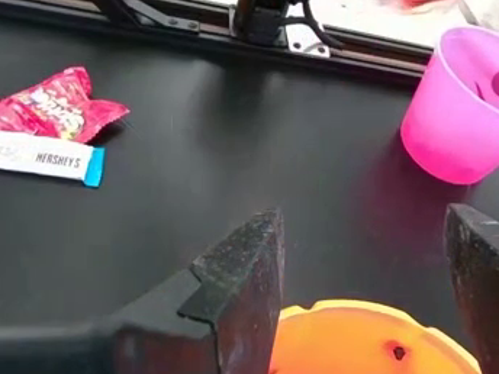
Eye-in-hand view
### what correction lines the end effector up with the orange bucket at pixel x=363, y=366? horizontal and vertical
1.4 centimetres right and 14.1 centimetres down should do it.

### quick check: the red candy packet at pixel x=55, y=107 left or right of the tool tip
Pretty sure it's left.

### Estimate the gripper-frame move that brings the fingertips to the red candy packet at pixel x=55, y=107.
The TCP reaches the red candy packet at pixel x=55, y=107 after a tool-frame translation of 23.0 centimetres left, 4.6 centimetres down and 28.6 centimetres forward.

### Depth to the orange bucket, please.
Estimated at 25.5 centimetres.

